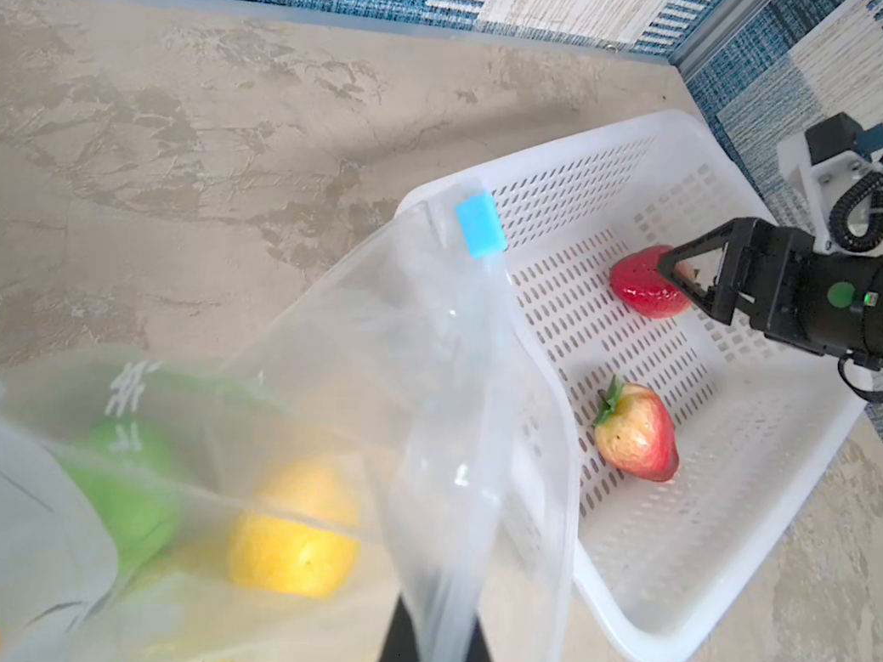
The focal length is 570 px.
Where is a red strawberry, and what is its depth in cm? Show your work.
Pixel: (631, 423)
Edge pixels: (624, 471), (653, 392)
Size in the image = √((653 - 624)² + (471 - 392)²) = 84 px
True size ≈ 5.7 cm
Distance from the camera = focal length × true size / size in the image = 570 × 5.7 / 84 = 38.7 cm
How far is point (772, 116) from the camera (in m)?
0.727
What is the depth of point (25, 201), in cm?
33.8
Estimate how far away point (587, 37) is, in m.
0.714
